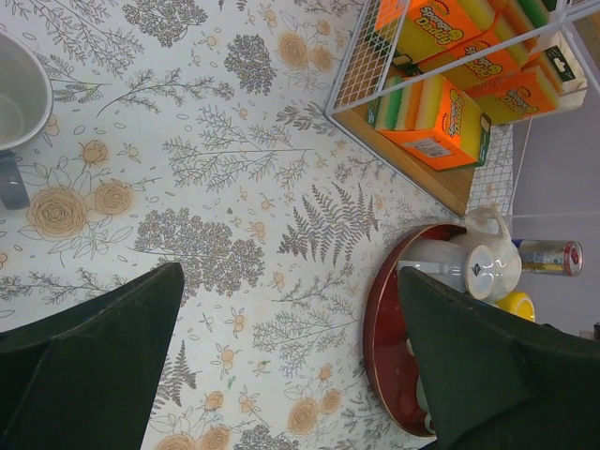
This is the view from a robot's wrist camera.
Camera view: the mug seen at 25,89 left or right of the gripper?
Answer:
The mug seen at 25,89? left.
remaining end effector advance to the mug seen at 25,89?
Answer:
I'd say 13.3 cm.
